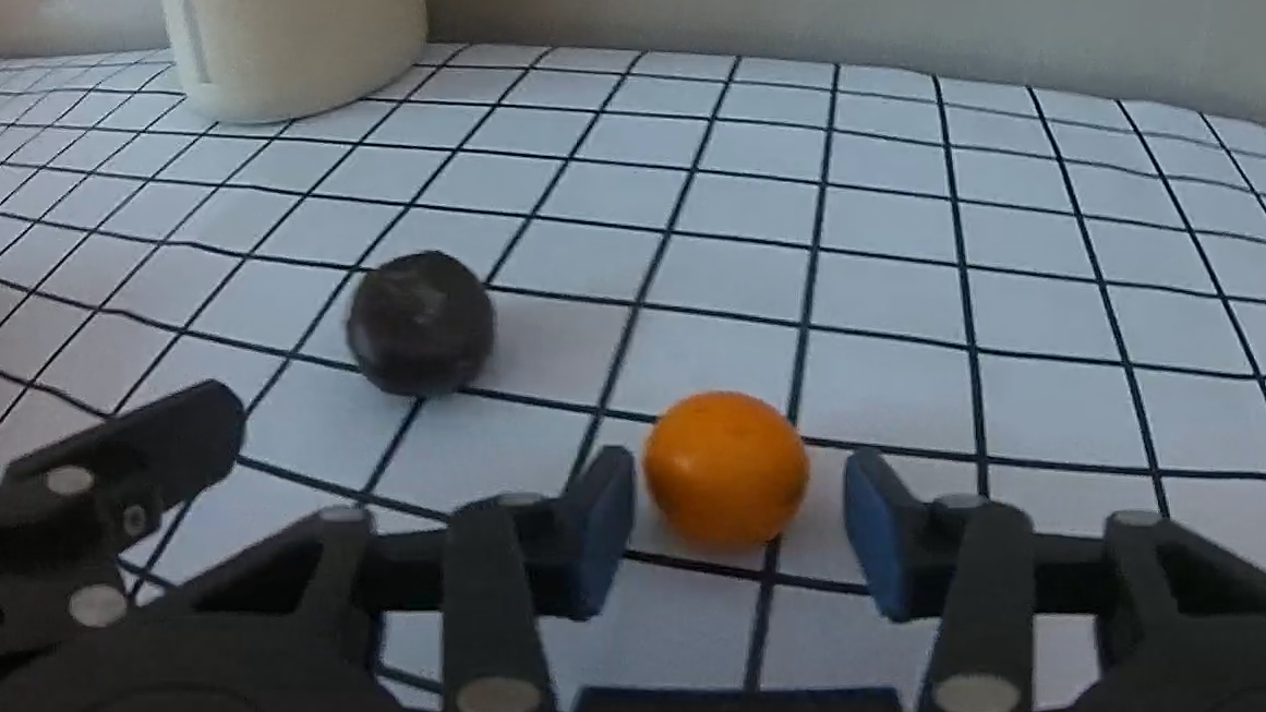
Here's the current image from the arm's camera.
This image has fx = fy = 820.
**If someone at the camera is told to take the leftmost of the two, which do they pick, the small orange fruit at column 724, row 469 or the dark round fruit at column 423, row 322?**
the dark round fruit

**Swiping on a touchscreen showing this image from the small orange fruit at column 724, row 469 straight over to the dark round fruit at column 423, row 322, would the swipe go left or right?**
left

